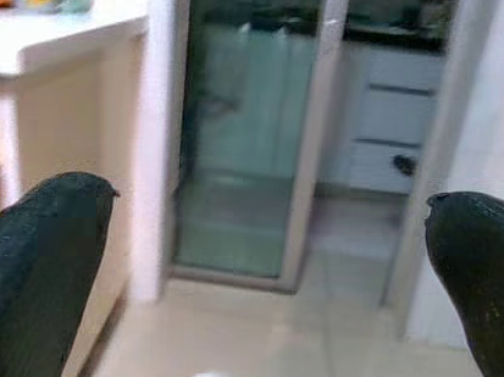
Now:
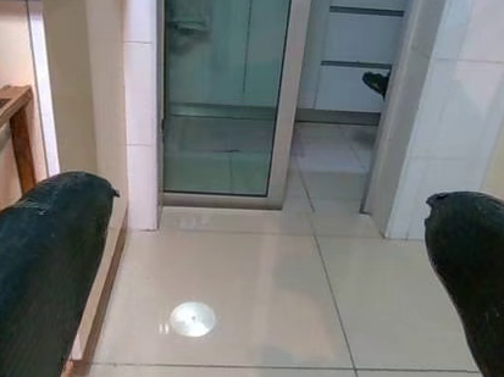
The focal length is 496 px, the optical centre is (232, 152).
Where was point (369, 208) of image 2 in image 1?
[390, 299]
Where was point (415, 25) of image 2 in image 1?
[444, 110]
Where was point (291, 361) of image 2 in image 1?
out of view
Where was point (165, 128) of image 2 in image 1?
[180, 197]
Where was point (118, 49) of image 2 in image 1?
[127, 120]
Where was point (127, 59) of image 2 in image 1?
[138, 129]
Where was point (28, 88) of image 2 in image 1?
out of view
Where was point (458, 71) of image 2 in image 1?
[487, 166]
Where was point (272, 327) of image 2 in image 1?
out of view
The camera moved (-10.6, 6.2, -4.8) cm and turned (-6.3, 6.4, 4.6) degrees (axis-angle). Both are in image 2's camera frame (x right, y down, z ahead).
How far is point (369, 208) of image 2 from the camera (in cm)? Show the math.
Same point in image 1: (390, 299)
Lens distortion: small
With the camera's turn undone = (390, 299) rotated by (6.3, -6.4, -4.6) degrees = (336, 228)
Disparity in x = 336 - 369 = -33 px
Pixels from centre = 336 - 232 = 104 px
Depth = (focal length * move right - pixels from centre * move ahead) / disparity = (496 * (-10.6) - 104 * (-4.8)) / (-33) = (-5257.6 - (-499.2)) / (-33) = -4758.4 / (-33) = 144.2 cm
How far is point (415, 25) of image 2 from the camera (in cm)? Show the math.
Same point in image 1: (444, 110)
Lens distortion: small
With the camera's turn undone = (444, 110) rotated by (6.3, -6.4, -4.6) degrees = (378, 43)
Disparity in x = 378 - 415 = -37 px
Pixels from centre = 378 - 232 = 146 px
Depth = (focal length * move right - pixels from centre * move ahead) / disparity = (496 * (-10.6) - 146 * (-4.8)) / (-37) = (-5257.6 - (-700.8)) / (-37) = -4556.8 / (-37) = 123.2 cm
